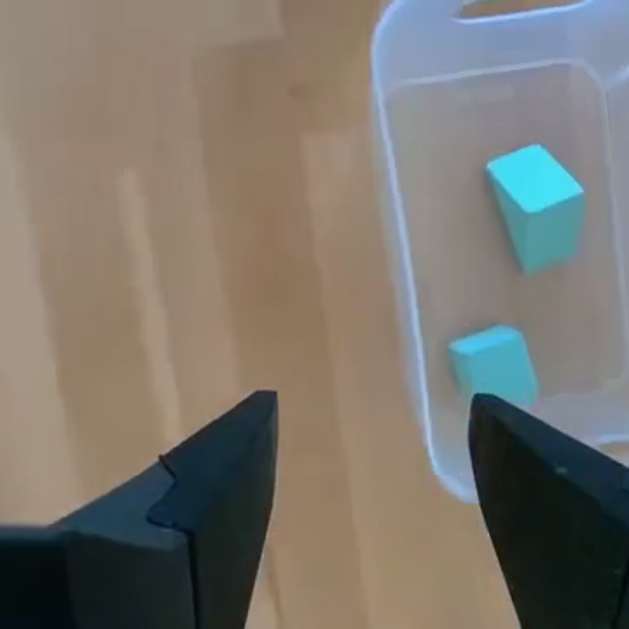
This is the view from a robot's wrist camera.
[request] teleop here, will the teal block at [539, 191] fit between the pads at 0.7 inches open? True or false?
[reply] False
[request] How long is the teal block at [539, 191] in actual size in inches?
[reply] Approximately 2.4 inches
